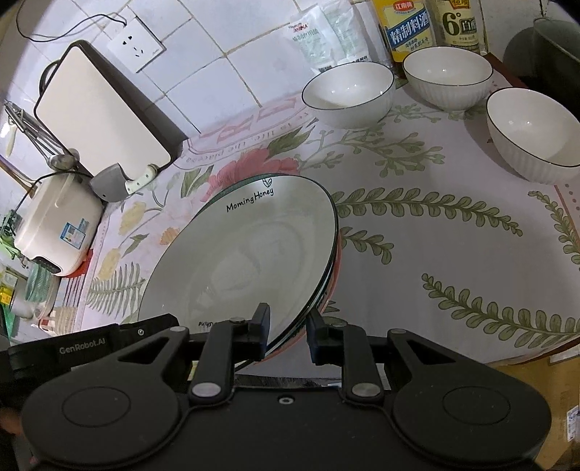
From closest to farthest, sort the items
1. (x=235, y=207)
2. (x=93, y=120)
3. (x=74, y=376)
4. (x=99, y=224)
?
(x=74, y=376) → (x=235, y=207) → (x=93, y=120) → (x=99, y=224)

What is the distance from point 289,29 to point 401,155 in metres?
0.256

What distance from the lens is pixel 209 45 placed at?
1.123 ft

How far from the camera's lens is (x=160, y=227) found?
42.7 cm

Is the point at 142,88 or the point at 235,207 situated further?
the point at 142,88

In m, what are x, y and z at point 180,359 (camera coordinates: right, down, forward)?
(-0.033, 0.035, 0.075)

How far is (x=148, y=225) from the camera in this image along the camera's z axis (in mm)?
455

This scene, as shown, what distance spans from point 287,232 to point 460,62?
12.90 inches

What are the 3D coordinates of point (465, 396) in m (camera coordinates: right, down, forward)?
(0.043, 0.035, 0.046)

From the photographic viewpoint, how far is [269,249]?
0.217 metres

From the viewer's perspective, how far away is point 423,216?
22.3cm

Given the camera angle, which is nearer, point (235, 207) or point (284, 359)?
point (284, 359)

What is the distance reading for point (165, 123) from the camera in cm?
49.2

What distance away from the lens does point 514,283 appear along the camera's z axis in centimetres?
15.6

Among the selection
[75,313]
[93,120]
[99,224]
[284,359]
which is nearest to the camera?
[284,359]

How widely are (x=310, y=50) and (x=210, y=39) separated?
173 millimetres

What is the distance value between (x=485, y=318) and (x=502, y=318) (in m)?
0.015

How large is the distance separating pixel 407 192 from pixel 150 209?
0.453 metres

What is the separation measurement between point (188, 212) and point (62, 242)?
417 mm

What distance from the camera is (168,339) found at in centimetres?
8.1

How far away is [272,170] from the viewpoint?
0.350 meters

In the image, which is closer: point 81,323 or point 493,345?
point 493,345

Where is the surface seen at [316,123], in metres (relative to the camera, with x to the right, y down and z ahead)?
(0.044, -0.181, 0.356)
